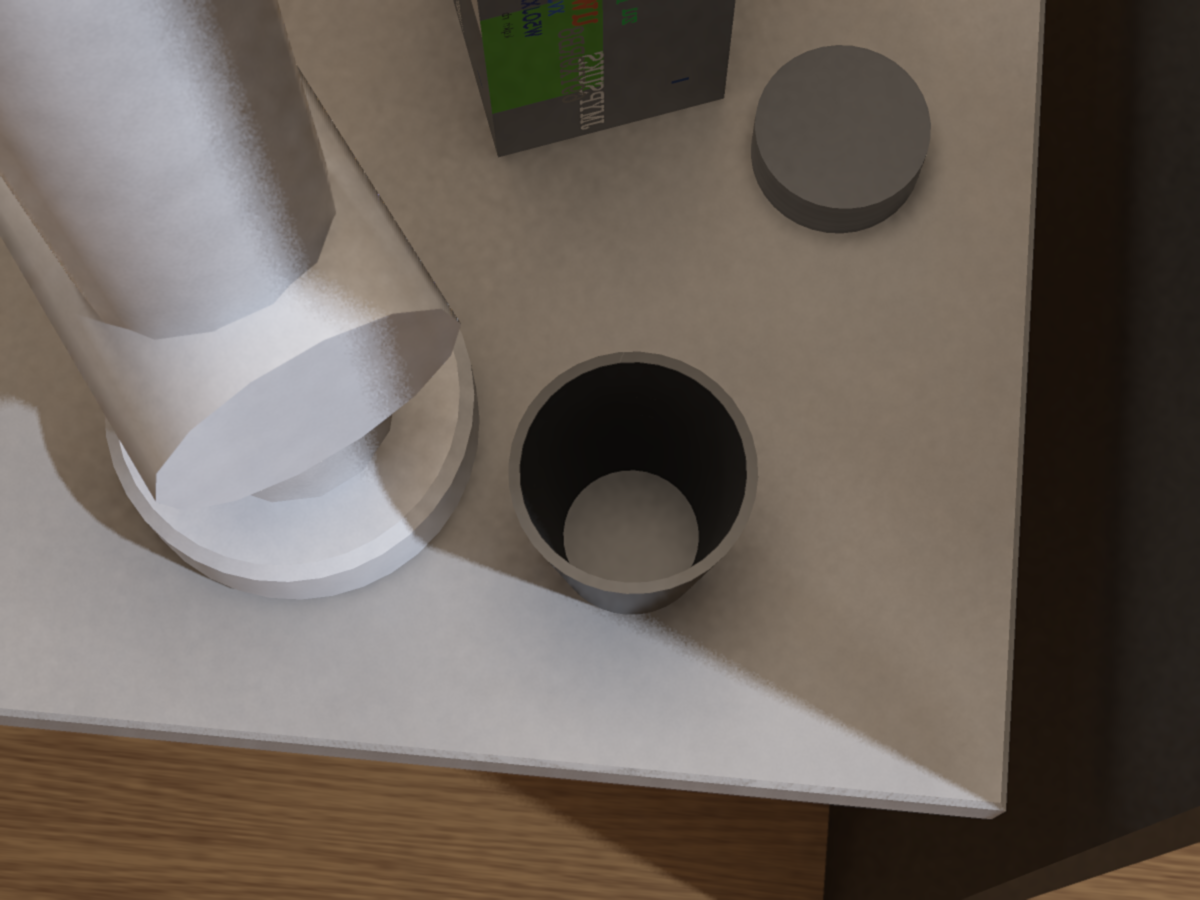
The camera sees the cup at pixel (633,478) at a depth of 68.0cm.
Comparing the spot at pixel (183,37) with the spot at pixel (895,69), the object at greater depth is the spot at pixel (895,69).
The spot at pixel (577,426) is at a depth of 63.5cm.
When the spot at pixel (577,374) and the spot at pixel (214,257) are compared by camera distance, the farther is the spot at pixel (577,374).
